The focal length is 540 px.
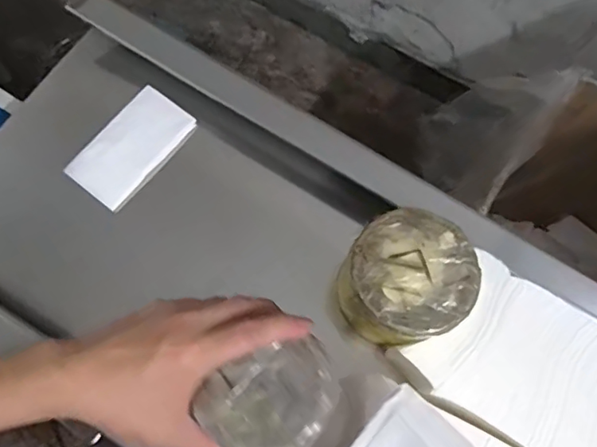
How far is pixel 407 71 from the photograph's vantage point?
137.5cm

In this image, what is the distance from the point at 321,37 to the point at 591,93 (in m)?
0.855

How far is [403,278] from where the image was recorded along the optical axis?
394mm

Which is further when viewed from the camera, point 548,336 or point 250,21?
point 250,21

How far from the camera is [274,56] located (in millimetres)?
1472

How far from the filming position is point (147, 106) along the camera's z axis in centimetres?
51.9

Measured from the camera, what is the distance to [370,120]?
4.756 ft

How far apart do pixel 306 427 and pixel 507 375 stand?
0.524 feet

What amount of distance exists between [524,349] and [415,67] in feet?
3.519

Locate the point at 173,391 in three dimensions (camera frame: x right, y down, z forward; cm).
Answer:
(-8.2, 11.0, 35.5)

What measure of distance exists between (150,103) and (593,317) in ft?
1.410

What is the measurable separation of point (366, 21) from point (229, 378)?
1.199 m

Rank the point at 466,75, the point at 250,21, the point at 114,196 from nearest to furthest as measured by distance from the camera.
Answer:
the point at 114,196, the point at 466,75, the point at 250,21

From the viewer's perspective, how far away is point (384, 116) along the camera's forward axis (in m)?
1.434

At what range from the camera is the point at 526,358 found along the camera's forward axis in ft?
1.354

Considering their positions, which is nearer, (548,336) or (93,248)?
(548,336)

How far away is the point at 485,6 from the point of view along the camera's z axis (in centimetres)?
115.5

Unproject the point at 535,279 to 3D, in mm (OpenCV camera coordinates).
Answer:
(189, 45, 432)

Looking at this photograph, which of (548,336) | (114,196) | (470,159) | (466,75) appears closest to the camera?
(548,336)

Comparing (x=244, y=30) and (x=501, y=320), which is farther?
(x=244, y=30)

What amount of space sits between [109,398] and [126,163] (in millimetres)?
227

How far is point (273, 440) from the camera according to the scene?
36.2 centimetres

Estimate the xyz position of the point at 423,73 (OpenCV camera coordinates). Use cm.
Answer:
(31.4, -37.8, 136.5)
